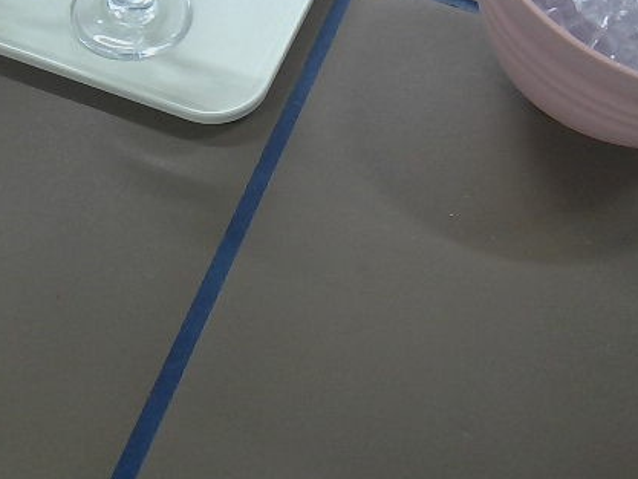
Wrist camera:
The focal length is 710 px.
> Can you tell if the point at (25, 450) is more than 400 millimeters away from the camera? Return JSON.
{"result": false}
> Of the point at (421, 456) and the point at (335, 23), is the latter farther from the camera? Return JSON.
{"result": true}
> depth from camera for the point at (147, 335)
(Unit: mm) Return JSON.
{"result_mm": 330}
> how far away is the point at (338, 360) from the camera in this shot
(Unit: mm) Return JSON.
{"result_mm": 333}
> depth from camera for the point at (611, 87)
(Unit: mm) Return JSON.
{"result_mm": 318}
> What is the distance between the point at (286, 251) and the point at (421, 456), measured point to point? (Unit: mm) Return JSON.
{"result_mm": 115}
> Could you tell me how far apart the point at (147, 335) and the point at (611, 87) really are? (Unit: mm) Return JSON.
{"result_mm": 238}
